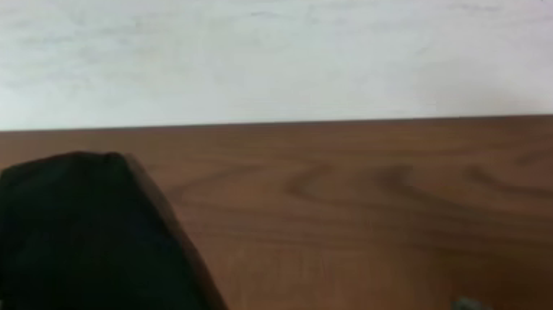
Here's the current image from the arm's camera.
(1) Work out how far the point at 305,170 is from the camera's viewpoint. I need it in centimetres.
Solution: ~49.1 cm
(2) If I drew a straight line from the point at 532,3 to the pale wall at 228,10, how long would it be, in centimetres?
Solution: ~25.3 cm
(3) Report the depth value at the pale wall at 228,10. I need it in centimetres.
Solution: ~44.4 cm
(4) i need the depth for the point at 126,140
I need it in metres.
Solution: ~0.575 m
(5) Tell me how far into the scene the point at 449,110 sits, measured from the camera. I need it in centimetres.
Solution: ~49.7 cm
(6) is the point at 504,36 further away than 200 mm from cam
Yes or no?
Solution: yes
